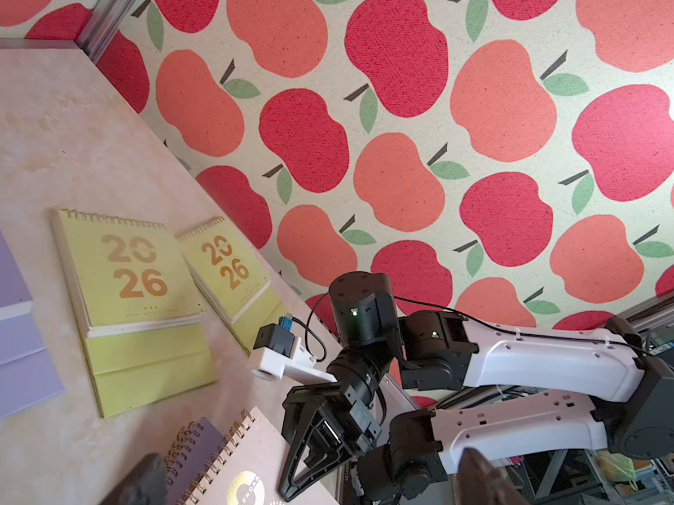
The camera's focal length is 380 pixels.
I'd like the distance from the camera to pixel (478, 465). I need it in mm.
89 mm

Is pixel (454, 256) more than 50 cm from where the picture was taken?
Yes

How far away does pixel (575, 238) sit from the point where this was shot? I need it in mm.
734 mm

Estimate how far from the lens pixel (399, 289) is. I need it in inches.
31.8 in

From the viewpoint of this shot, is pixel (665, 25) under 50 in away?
Yes

